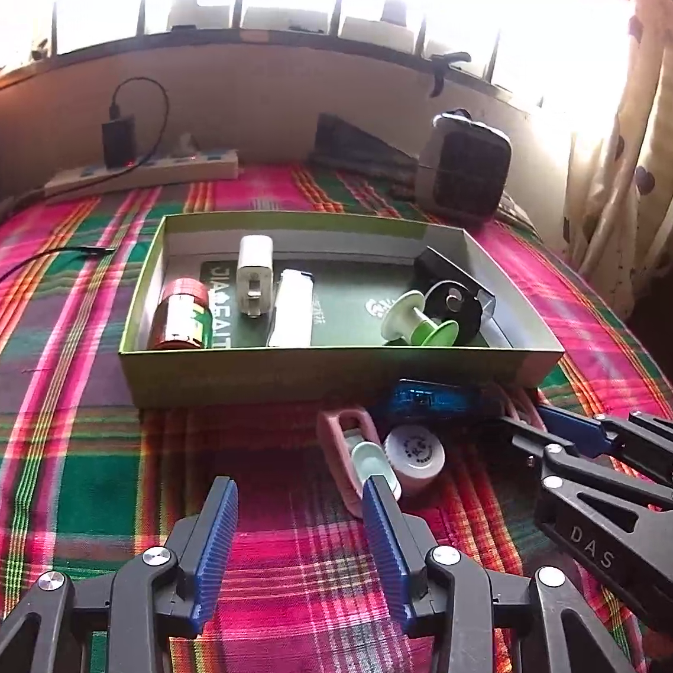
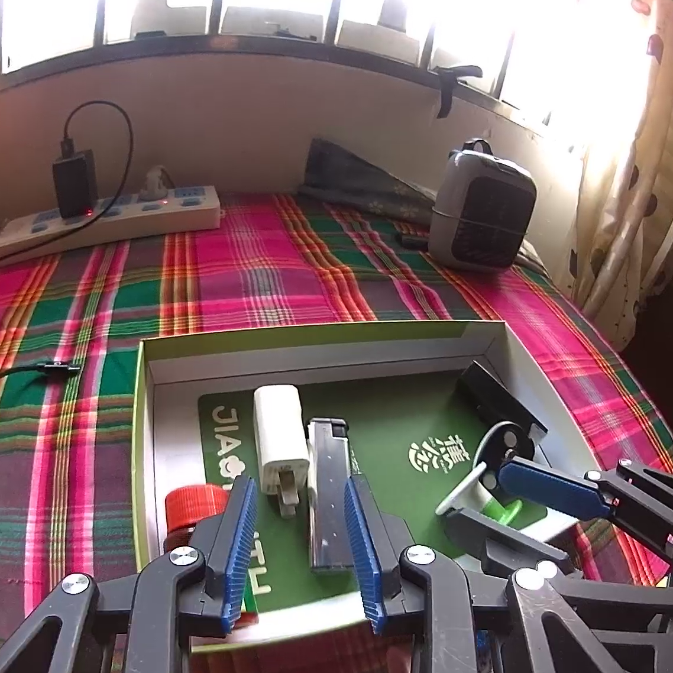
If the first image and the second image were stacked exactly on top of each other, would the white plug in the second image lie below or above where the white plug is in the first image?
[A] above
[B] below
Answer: [B] below
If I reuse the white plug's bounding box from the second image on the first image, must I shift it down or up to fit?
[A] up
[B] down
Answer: [A] up
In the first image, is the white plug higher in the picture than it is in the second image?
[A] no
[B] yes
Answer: [B] yes
